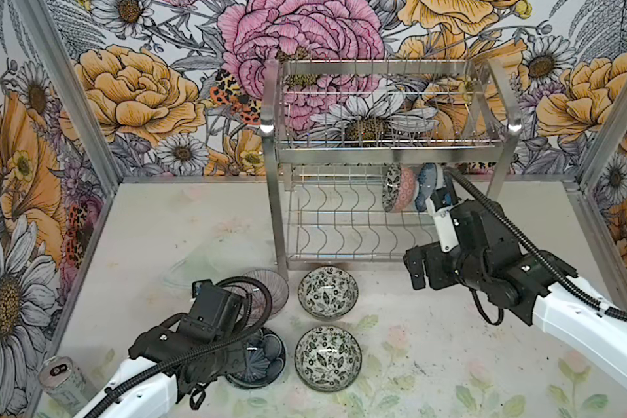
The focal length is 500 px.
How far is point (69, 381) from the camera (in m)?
0.76
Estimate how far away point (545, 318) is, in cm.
55.9
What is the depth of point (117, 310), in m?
0.99
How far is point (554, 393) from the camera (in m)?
0.90
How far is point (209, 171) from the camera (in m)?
1.26
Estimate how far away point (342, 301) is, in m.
1.00
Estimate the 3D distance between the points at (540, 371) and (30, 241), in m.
0.98
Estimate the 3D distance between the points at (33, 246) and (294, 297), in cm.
50.2
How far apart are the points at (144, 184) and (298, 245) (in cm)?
44.6
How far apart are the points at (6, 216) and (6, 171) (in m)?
0.08
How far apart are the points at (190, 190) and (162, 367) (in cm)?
73.3
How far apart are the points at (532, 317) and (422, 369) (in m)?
0.39
